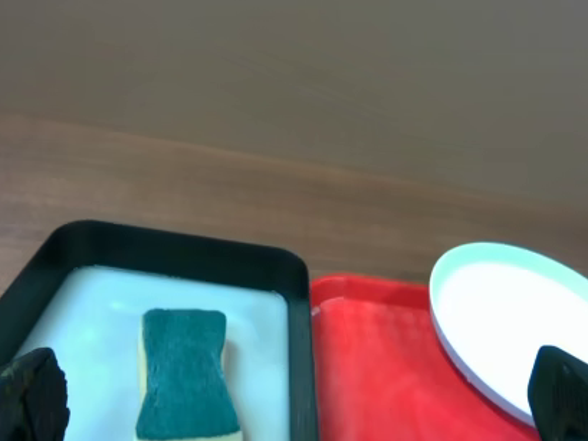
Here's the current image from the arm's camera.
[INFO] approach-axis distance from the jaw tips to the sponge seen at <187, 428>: 3.5 inches
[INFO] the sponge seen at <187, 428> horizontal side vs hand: left
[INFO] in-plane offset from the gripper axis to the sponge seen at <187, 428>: left by 2.1 inches and down by 5.0 inches
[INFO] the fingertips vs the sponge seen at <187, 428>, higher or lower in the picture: higher
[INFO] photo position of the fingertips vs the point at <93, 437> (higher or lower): higher
